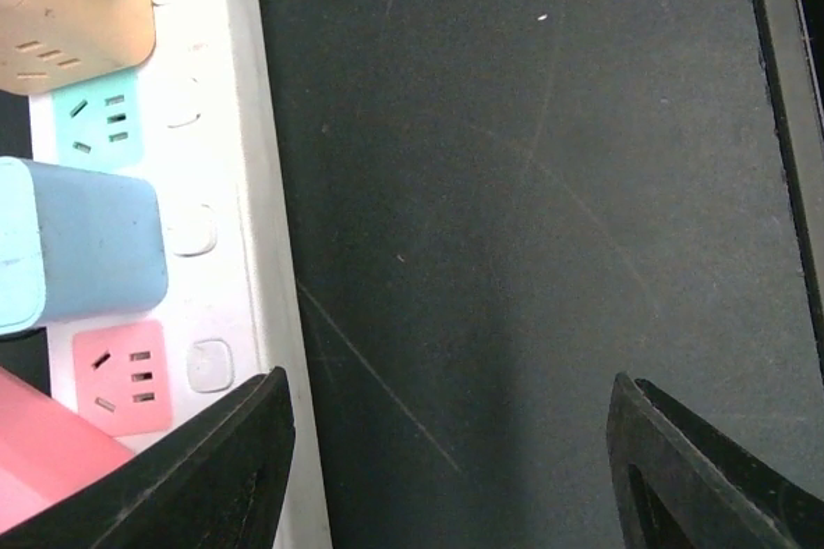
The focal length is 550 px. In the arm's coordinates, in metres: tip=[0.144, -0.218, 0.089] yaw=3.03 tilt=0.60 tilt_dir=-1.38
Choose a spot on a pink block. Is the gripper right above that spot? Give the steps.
Pink block: at (53, 454)
Where the gripper would land: (504, 352)
Offset right in the image ~ -0.113 m
Offset up in the image ~ -0.025 m
Image right, in the arm's axes = (cos(yaw), sin(yaw)) = (cos(3.03), sin(3.03)) = (-0.994, 0.111)
Image up, in the arm's axes = (-sin(yaw), cos(yaw)) = (-0.111, -0.994)
Move = offset right * image right + offset up * image up = -0.113 * (-0.994, 0.111) + (-0.025) * (-0.111, -0.994) = (0.115, 0.012) m
New position = tip + move = (0.144, -0.218) + (0.115, 0.012) = (0.259, -0.206) m
Length of the move = sqrt(0.115**2 + 0.012**2) = 0.116 m
Lined up (within 0.02 m)? 0.116 >= 0.02, so no
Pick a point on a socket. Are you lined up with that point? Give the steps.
Socket: at (121, 385)
Where the gripper would land: (504, 352)
Offset right in the image ~ -0.115 m
Offset up in the image ~ -0.011 m
Image right, in the arm's axes = (cos(yaw), sin(yaw)) = (cos(3.03), sin(3.03)) = (-0.994, 0.111)
Image up, in the arm's axes = (-sin(yaw), cos(yaw)) = (-0.111, -0.994)
Move = offset right * image right + offset up * image up = -0.115 * (-0.994, 0.111) + (-0.011) * (-0.111, -0.994) = (0.116, -0.002) m
New position = tip + move = (0.144, -0.218) + (0.116, -0.002) = (0.260, -0.220) m
Length of the move = sqrt(0.116**2 + (-0.002)**2) = 0.116 m
Lined up (within 0.02 m)? 0.116 >= 0.02, so no
